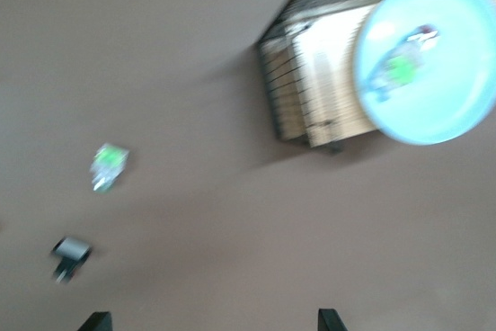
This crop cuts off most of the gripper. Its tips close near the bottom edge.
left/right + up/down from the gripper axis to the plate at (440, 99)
25.6 centimeters to the right / 14.5 centimeters up

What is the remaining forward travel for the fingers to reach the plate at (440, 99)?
27.1 centimeters

